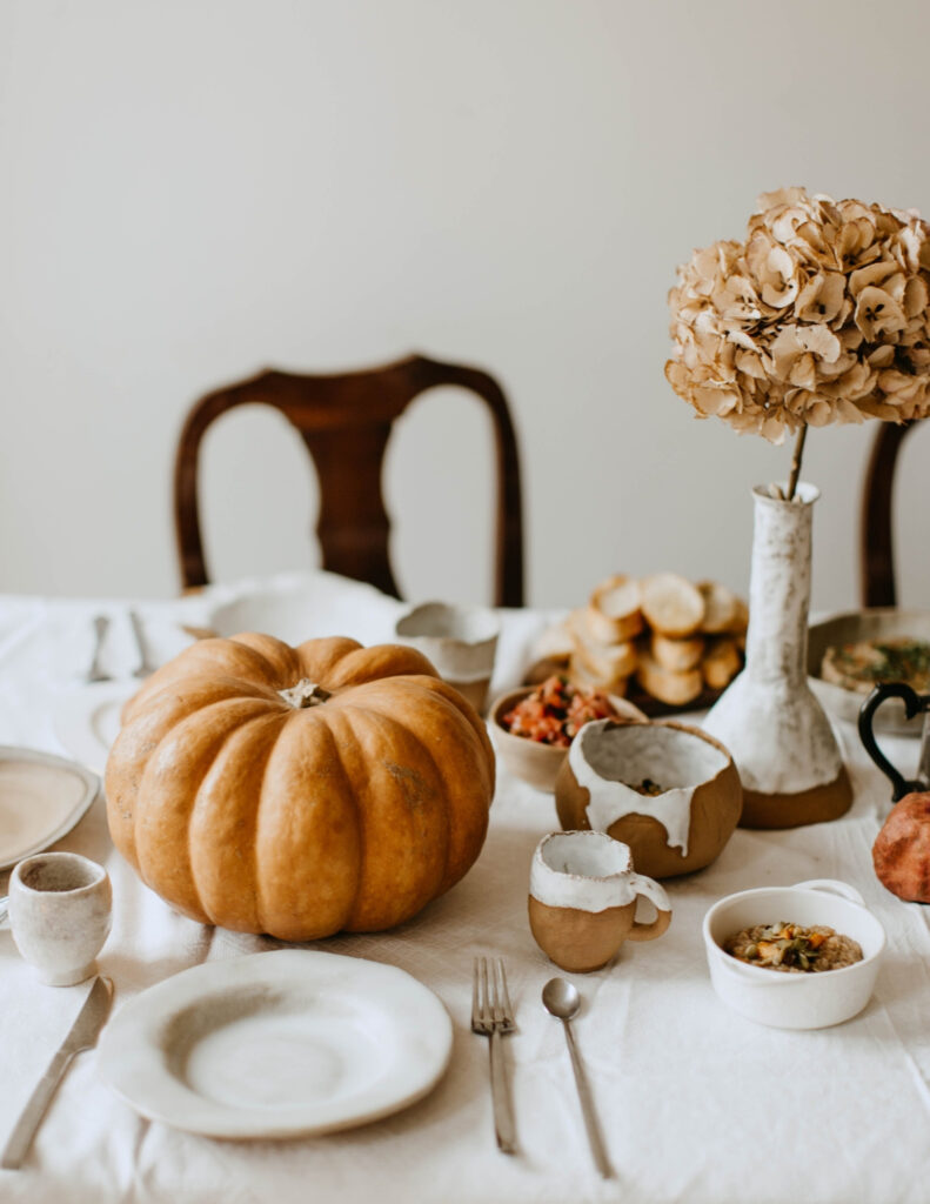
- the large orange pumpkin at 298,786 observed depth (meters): 1.34
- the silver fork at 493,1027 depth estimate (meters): 1.29
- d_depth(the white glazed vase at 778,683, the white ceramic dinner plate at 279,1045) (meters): 0.34
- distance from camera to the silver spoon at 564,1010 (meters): 1.32
